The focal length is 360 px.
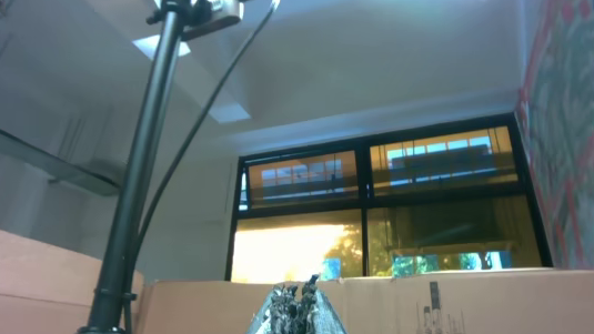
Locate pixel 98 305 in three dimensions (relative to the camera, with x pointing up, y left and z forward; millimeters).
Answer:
(-91, 131, 236)

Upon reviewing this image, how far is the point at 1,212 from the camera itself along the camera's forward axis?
11.915 feet

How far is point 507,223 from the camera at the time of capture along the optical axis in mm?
2513

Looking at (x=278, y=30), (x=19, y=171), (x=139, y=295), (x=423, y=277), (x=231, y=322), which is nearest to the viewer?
(x=423, y=277)

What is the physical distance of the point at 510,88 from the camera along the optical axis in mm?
2614

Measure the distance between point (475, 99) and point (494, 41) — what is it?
0.54 meters

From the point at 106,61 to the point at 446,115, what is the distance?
9.770 ft

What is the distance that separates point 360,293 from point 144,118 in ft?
2.64

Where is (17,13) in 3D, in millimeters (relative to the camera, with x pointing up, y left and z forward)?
(1177, 2147, 2812)

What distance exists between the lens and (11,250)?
943mm

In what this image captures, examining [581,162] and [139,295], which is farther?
[581,162]

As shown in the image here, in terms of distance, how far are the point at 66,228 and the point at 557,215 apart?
4652 mm

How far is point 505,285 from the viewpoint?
81.2 cm

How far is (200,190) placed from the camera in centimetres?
381.4

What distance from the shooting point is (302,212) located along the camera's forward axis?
10.875 feet

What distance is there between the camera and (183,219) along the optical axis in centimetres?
372.4

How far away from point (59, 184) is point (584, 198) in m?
4.81

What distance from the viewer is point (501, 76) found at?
8.279 ft

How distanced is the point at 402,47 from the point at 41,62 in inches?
123.68

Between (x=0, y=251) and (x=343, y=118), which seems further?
(x=343, y=118)

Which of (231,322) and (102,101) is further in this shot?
(102,101)

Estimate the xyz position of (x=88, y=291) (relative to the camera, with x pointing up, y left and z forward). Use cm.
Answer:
(-38.5, 64.5, 111.1)

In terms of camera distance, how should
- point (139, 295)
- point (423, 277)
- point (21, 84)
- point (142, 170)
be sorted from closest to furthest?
point (142, 170), point (423, 277), point (139, 295), point (21, 84)
